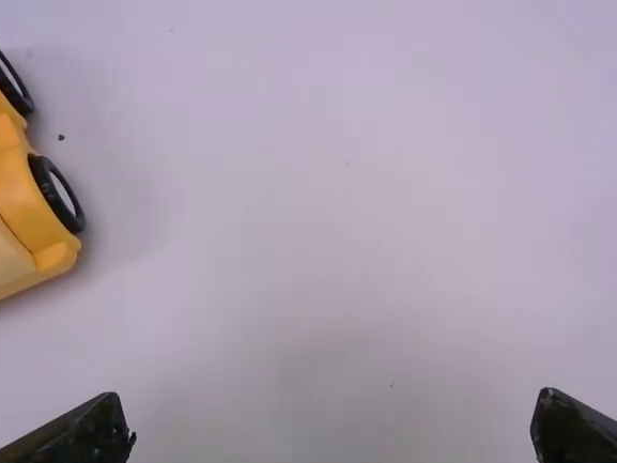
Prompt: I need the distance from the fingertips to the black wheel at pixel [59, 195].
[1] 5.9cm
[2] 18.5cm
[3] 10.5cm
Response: [3] 10.5cm

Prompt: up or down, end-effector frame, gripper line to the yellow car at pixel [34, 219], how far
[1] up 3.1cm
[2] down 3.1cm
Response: [1] up 3.1cm

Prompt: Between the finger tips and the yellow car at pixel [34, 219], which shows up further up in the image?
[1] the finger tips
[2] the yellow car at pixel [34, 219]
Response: [2] the yellow car at pixel [34, 219]

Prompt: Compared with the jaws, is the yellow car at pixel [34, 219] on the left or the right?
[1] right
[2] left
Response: [2] left

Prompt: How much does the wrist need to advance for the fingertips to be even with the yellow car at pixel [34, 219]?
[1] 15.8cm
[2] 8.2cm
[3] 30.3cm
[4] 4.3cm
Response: [4] 4.3cm

